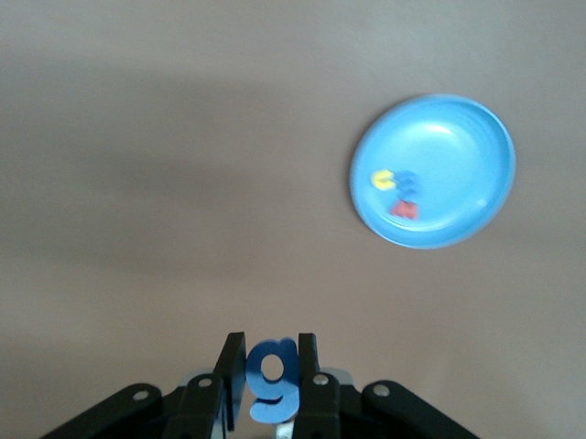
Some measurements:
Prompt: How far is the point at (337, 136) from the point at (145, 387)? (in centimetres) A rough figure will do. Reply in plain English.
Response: Roughly 38 cm in a straight line.

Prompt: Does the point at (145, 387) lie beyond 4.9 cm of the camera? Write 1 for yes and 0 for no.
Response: 1

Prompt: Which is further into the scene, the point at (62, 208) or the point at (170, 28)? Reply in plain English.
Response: It would be the point at (62, 208).

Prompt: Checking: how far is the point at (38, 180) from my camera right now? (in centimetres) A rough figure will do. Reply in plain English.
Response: 48 cm, roughly.

